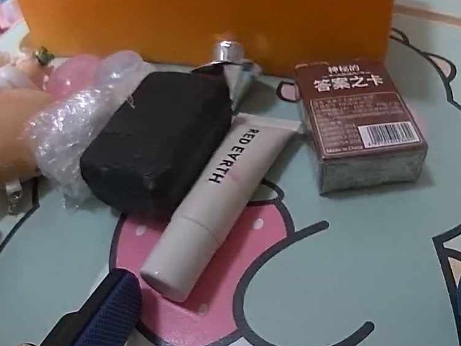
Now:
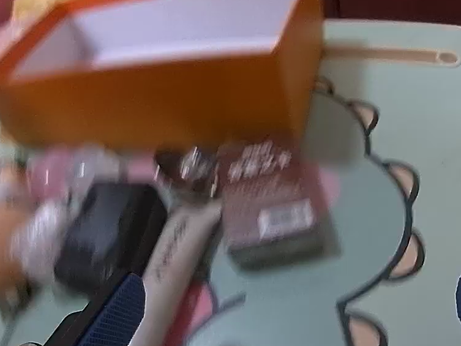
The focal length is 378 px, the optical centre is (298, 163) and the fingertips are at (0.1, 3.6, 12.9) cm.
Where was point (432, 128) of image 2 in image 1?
out of view
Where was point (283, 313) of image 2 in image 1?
[374, 243]
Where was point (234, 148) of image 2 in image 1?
[315, 65]
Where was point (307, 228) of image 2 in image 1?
[415, 145]
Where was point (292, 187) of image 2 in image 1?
[390, 107]
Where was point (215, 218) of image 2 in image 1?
[289, 134]
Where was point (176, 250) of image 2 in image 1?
[242, 160]
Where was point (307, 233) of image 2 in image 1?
[412, 151]
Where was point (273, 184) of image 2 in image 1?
[368, 101]
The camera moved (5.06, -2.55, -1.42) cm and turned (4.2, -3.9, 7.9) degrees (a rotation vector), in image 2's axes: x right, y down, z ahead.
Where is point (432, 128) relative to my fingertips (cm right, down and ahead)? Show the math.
In image 1: out of view, so can't triangulate
Depth: about 20.0 cm
Right of the camera: about 7.4 cm
Down from the camera: about -1.9 cm
From the fingertips = (right, down, depth) - fingertips = (7.4, -1.9, 20.0) - (0.1, 3.6, 12.9) = (7.3, -5.5, 7.1) cm
If I closed now, would that point be between the fingertips? no
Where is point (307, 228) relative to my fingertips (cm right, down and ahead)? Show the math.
In image 1: (415, 145)
Lens distortion: small
With the camera's turn undone = (415, 145) rotated by (-4.2, 3.9, -7.9) degrees = (442, 155)
Shift in x = 442 - 307 = 135 px
Pixels from centre = 442 - 298 = 144 px
Depth = (focal length * move right - pixels from centre * move ahead) / shift = (378 * 5.06 - 144 * (-1.42)) / 135 = (1912.68 - (-204.48)) / 135 = 2117.16 / 135 = 15.7 cm
Right of the camera = (x - centre x) * depth / focal length = (307 - 298) * 15.7 / 378 = 0.4 cm
Down from the camera = (y - centre y) * depth / focal length = (228 - 163) * 15.7 / 378 = 2.7 cm
From the fingertips = (right, down, depth) - fingertips = (0.4, 2.7, 15.7) - (0.1, 3.6, 12.9) = (0.3, -0.9, 2.8) cm
If I closed now, would that point be between the fingertips? no
